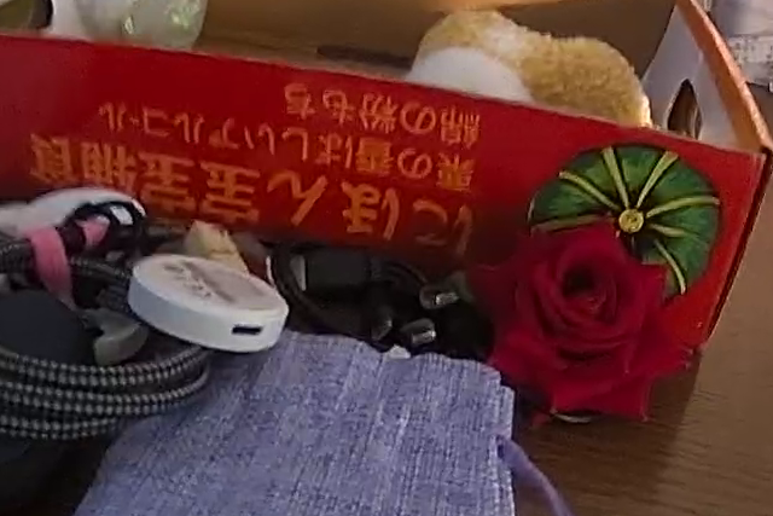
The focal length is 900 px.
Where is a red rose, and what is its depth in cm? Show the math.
Pixel: (574, 307)
Endpoints: (559, 231), (600, 412)
Span in pixels = sqrt((600 - 559)^2 + (412 - 231)^2) = 186 px
True span: about 5.1 cm
Depth = focal length * true span / span in pixels = 900 * 5.1 / 186 = 24.7 cm
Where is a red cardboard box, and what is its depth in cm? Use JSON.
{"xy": [292, 121], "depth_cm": 26.6}
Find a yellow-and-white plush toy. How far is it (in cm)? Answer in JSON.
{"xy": [474, 51], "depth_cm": 33.5}
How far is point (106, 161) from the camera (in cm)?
29.6
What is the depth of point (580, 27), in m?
0.42
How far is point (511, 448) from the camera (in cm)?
21.1
